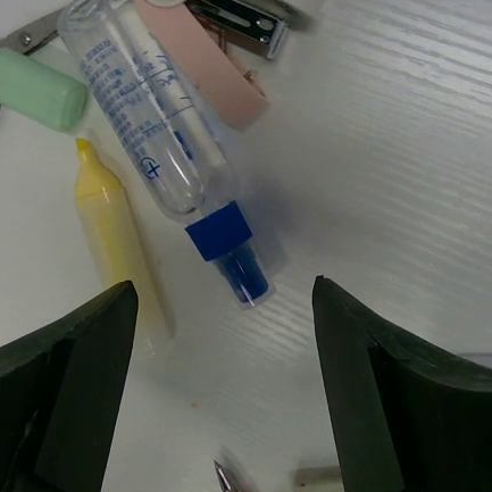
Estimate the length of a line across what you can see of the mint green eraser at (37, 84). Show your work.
True size ≈ 2.2 cm
Edges: (24, 114), (46, 66)
Size in pixels = √((46 − 24)² + (114 − 66)²) = 53 px
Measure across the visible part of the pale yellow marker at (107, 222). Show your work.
True size ≈ 10.3 cm
Edges: (81, 139), (148, 353)
Size in pixels = √((148 − 81)² + (353 − 139)²) = 224 px
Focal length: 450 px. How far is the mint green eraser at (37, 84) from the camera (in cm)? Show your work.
Distance from the camera = focal length × true size / size in pixels = 450 × 2.2 / 53 = 18.7 cm
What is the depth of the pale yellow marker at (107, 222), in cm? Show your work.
Distance from the camera = focal length × true size / size in pixels = 450 × 10.3 / 224 = 20.7 cm
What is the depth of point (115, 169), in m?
0.200
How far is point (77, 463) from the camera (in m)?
0.096
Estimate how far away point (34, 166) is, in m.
0.211
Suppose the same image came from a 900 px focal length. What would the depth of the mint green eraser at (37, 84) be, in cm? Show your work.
Distance from the camera = focal length × true size / size in pixels = 900 × 2.2 / 53 = 37.4 cm
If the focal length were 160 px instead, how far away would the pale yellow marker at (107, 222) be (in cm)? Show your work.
Distance from the camera = focal length × true size / size in pixels = 160 × 10.3 / 224 = 7.4 cm
